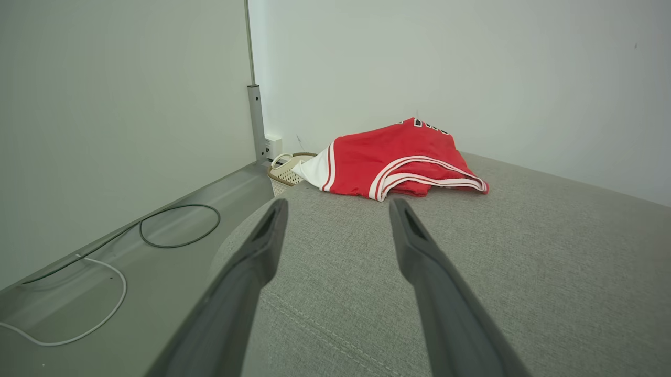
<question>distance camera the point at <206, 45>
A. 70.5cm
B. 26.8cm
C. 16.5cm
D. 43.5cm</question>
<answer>A</answer>
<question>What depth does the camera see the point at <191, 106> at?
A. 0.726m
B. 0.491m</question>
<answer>A</answer>
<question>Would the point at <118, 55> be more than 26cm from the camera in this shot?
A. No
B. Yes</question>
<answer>B</answer>
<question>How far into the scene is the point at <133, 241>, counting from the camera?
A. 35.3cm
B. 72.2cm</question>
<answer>B</answer>
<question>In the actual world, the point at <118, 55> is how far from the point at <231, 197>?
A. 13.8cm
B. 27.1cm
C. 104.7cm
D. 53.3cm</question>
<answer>D</answer>
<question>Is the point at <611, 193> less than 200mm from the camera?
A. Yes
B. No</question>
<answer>B</answer>
